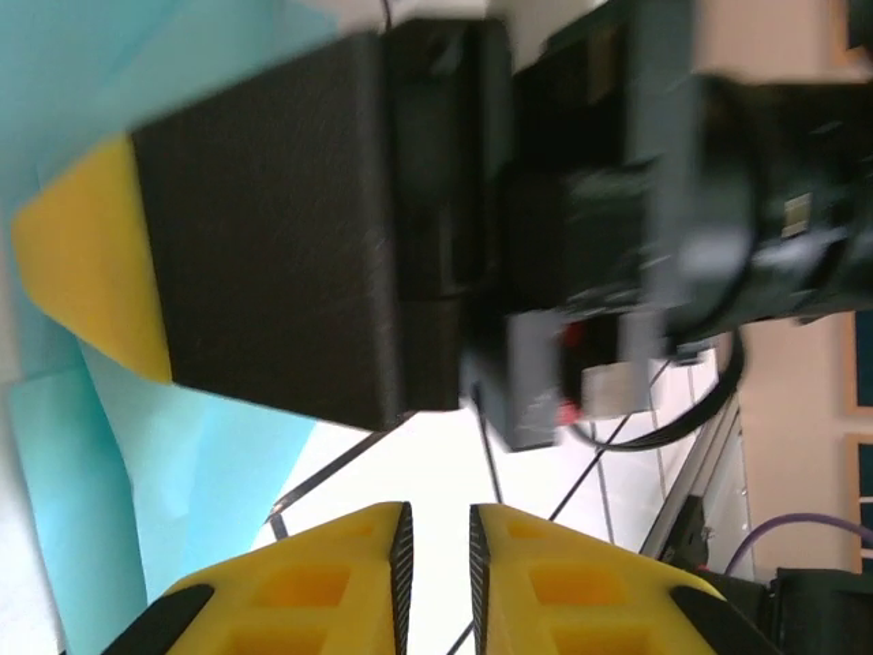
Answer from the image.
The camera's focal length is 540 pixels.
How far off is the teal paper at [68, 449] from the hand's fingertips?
approx. 8.2 cm
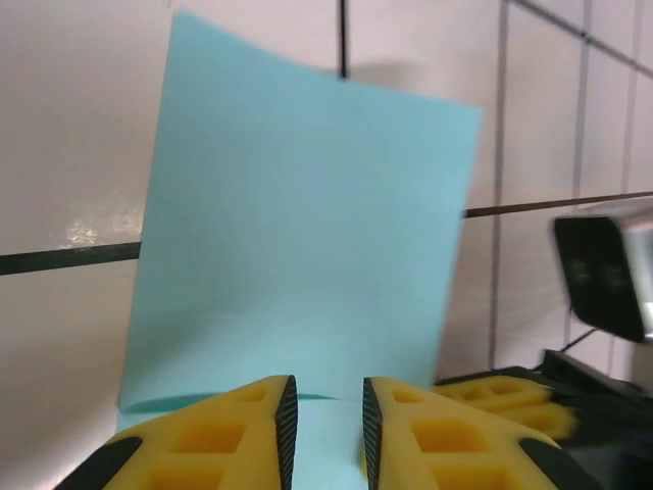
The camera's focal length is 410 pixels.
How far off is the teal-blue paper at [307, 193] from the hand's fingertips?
approx. 6.0 cm
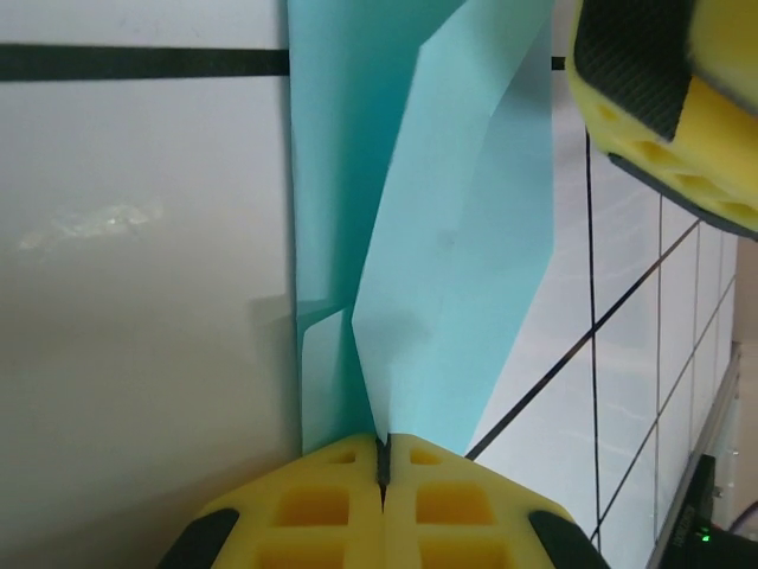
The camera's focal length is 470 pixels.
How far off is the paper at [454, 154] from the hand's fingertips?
approx. 6.4 cm
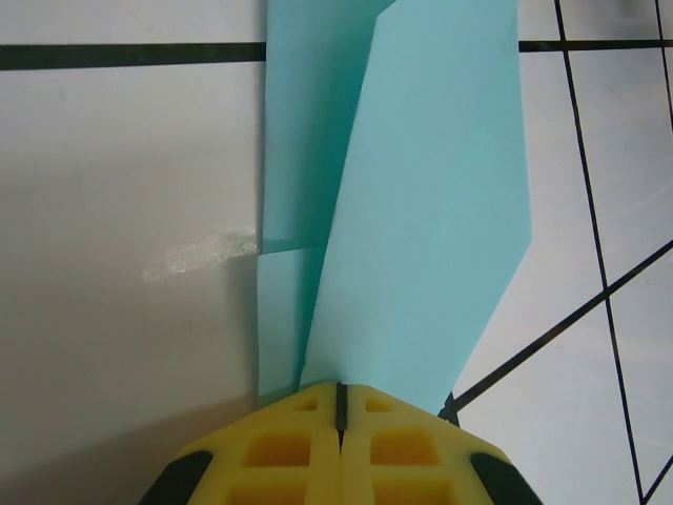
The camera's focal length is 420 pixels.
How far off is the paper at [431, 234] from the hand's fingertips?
approx. 5.0 cm
